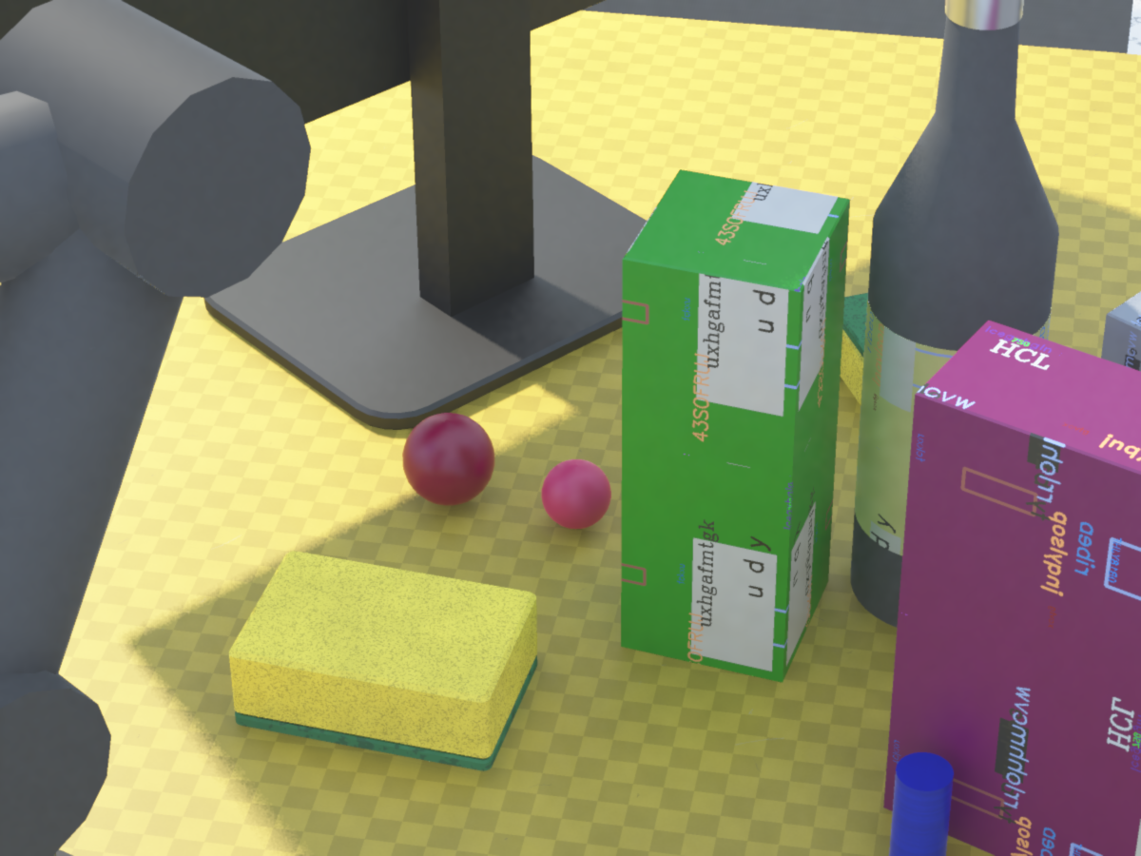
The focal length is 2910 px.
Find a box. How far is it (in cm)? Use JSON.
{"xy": [730, 420], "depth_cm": 117.4}
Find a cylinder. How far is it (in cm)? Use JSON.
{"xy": [921, 806], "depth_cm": 112.6}
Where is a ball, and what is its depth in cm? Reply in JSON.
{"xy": [576, 494], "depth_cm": 131.2}
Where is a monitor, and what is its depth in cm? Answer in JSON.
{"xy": [479, 232], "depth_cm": 144.5}
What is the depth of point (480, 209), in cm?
143.8
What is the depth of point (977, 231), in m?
1.16
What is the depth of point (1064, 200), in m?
1.56
